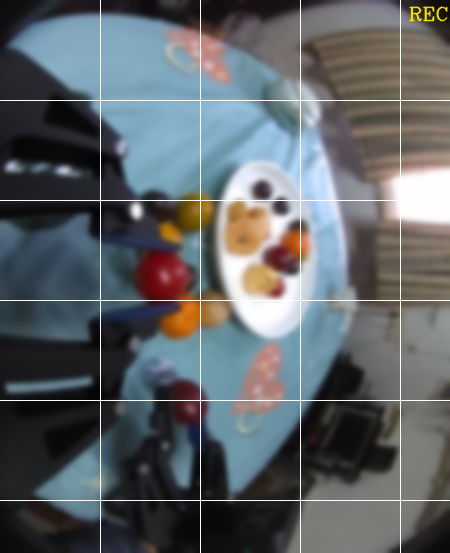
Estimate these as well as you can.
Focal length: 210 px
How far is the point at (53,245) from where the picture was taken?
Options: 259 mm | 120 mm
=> 120 mm
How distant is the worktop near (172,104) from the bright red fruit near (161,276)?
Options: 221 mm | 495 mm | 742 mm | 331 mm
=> 221 mm
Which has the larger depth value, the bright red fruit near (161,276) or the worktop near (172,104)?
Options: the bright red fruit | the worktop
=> the worktop
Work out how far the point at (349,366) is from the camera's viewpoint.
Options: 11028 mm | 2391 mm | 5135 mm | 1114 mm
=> 1114 mm
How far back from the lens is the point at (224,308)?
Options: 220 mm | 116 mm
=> 220 mm
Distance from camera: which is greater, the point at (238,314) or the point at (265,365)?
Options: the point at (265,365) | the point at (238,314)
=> the point at (265,365)
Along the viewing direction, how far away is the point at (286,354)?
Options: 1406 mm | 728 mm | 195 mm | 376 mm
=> 376 mm
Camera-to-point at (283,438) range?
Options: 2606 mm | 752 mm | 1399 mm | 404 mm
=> 404 mm
